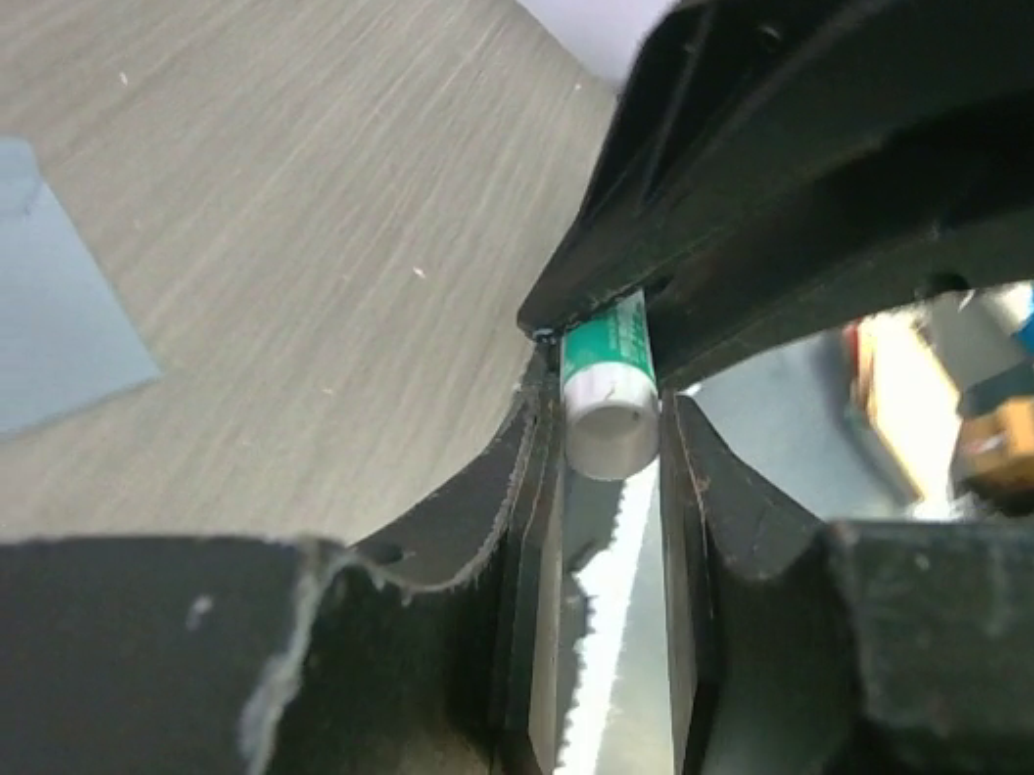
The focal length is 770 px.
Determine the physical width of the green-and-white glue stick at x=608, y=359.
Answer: 1.7 centimetres
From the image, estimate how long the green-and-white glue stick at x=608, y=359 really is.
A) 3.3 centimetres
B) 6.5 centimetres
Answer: A
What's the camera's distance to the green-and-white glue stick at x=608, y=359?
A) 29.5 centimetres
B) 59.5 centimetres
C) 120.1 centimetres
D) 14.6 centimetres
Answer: D
